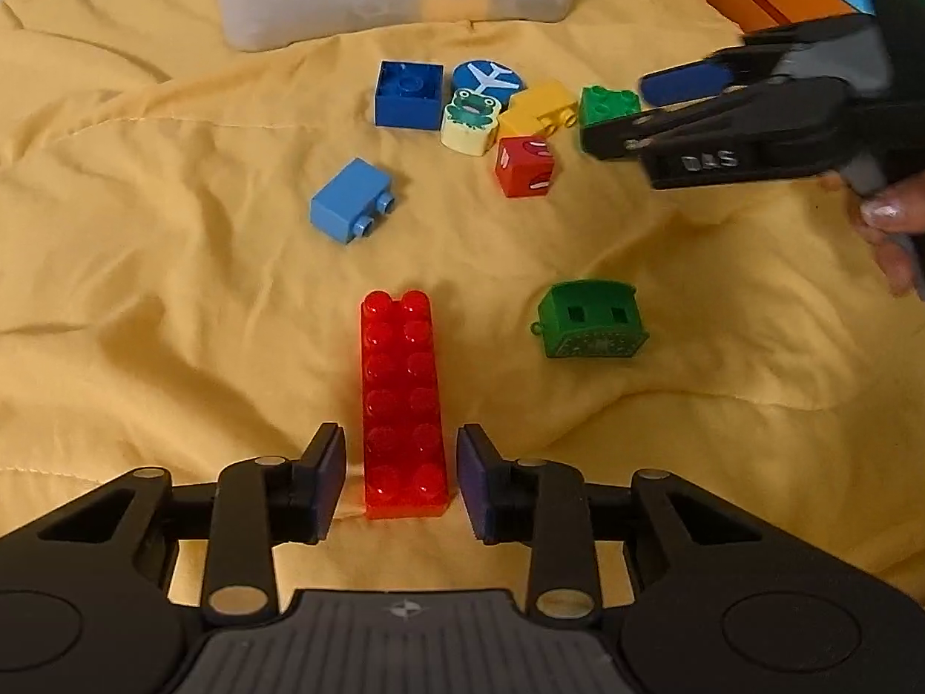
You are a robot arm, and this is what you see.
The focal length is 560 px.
In the wrist camera image, which vertical direction is the yellow cloth @ column 104, row 231 from the long red brick @ column 402, row 409? Reply with down or up.
Answer:
up
Given that the green square brick @ column 604, row 105 won't move, must the yellow cloth @ column 104, row 231 go left or right to reach it?
Answer:
right
On screen, relative to the long red brick @ column 402, row 409, is the green square brick @ column 604, row 105 up or down?
Answer:
up
Which way, closer to the camera or farther from it, must the long red brick @ column 402, row 409 be carried to arrive at the green square brick @ column 604, row 105?
Answer:
farther
Looking at this image, is the long red brick @ column 402, row 409 too wide for a gripper whose fingers open to 4 cm?
Answer:
nope
With the green square brick @ column 604, row 105 as the reference, is the long red brick @ column 402, row 409 to its left or right in the image?
Answer:
left
